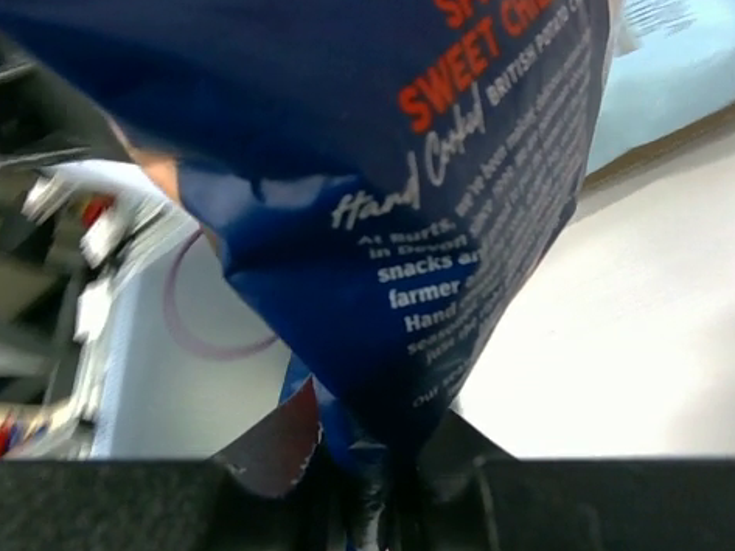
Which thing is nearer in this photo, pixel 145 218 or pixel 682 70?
pixel 682 70

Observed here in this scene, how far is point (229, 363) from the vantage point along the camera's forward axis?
672 mm

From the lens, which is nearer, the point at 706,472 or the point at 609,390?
the point at 706,472

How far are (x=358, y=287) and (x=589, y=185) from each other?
1.438 feet

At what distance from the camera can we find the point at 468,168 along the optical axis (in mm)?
74

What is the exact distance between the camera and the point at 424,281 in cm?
7.3

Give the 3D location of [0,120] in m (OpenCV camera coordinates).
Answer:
(-0.110, -0.047, 0.181)

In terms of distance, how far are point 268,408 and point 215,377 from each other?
0.604 meters

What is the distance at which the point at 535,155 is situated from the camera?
0.088 m

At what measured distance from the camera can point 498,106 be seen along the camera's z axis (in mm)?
77

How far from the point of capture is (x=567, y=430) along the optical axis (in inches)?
15.67

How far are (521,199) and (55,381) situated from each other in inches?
94.41

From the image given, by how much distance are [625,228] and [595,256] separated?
1.12 inches

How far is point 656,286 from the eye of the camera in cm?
40.4

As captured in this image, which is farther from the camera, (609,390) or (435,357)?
(609,390)

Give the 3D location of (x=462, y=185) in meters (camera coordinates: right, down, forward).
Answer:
(0.011, -0.011, 0.073)

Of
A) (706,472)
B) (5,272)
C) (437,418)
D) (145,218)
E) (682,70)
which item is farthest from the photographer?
(5,272)

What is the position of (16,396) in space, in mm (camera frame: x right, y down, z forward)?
(-1283, 442, 2214)

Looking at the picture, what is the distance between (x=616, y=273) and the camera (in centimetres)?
42.5

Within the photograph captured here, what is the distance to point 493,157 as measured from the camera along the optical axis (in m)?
0.078

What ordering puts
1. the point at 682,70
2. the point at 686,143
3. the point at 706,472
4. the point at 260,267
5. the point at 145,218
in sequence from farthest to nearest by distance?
the point at 145,218 → the point at 686,143 → the point at 682,70 → the point at 260,267 → the point at 706,472

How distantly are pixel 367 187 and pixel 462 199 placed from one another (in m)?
0.017
